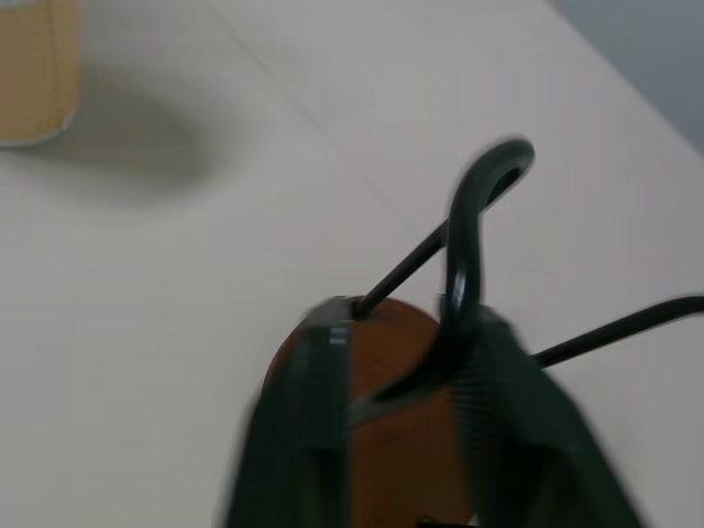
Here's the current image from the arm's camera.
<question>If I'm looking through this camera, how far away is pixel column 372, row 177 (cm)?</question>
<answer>That's 25.7 centimeters.</answer>
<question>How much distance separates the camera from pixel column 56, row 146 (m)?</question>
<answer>Approximately 0.188 meters.</answer>
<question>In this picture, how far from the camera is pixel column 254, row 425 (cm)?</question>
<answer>6.6 centimeters from the camera.</answer>
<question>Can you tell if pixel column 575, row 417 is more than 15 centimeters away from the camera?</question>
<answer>nope</answer>
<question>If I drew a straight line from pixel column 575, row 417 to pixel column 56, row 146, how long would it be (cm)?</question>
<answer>Just about 21.5 centimeters.</answer>
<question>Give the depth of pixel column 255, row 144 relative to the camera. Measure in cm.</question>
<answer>The camera is 23.3 centimeters from pixel column 255, row 144.</answer>
